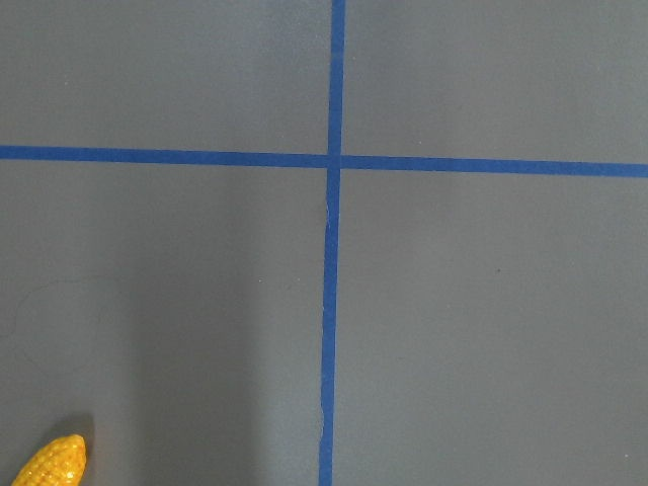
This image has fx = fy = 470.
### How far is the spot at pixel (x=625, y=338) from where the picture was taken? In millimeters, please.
The camera is 351 mm from the spot at pixel (x=625, y=338).

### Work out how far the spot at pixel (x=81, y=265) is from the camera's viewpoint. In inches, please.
The spot at pixel (x=81, y=265) sits about 13.5 in away.

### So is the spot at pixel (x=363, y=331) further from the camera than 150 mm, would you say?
Yes.

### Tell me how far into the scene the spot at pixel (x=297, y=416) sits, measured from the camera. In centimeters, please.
The spot at pixel (x=297, y=416) sits about 34.5 cm away.

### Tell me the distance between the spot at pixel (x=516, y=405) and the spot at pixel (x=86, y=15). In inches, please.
Around 17.0 in, point to point.

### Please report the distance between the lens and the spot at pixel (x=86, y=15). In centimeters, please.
About 34.3 cm.

